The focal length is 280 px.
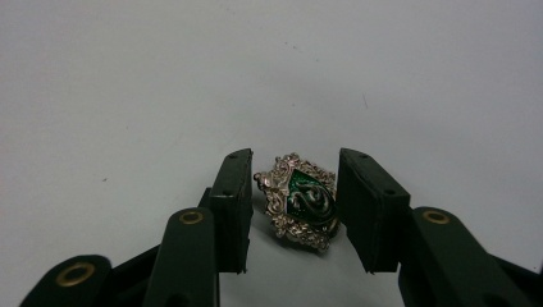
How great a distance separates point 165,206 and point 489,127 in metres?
0.167

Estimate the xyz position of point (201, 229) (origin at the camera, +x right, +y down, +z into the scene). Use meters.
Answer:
(-0.015, 0.017, 0.062)

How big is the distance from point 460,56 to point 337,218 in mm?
140

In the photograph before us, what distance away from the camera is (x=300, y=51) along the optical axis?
0.516 ft

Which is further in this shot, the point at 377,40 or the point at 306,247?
the point at 377,40

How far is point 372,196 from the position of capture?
0.070 metres

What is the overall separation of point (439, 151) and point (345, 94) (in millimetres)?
55

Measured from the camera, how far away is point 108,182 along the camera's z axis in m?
0.111

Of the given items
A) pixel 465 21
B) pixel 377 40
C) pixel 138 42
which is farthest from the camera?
pixel 465 21

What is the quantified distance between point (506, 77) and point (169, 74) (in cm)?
19.6

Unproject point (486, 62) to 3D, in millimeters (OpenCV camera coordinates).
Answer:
(134, -57, 172)

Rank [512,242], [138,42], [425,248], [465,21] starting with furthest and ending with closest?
[465,21] > [138,42] > [512,242] > [425,248]

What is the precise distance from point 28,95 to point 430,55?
215 mm

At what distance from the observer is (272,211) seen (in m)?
0.100

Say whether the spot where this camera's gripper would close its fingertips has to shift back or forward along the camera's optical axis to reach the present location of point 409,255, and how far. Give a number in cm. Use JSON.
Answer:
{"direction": "back", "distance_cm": 4.7}

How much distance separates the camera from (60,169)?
11.1 cm

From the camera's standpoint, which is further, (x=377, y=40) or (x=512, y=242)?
(x=377, y=40)

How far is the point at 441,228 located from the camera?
0.061m

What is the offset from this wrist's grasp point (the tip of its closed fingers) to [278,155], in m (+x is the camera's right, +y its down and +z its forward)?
(-0.005, -0.006, 0.013)

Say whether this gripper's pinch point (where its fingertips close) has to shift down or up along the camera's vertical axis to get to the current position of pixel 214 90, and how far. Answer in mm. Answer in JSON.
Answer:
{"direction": "up", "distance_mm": 38}

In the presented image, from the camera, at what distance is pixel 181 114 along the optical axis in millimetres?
129

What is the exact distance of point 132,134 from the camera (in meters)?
0.122

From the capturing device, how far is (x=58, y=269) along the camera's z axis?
0.054m

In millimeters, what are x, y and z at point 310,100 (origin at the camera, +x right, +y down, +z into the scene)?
(20, -27, 142)

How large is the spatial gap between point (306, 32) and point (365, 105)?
0.192 ft

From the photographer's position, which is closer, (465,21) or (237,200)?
(237,200)

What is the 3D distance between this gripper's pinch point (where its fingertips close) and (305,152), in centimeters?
1.8
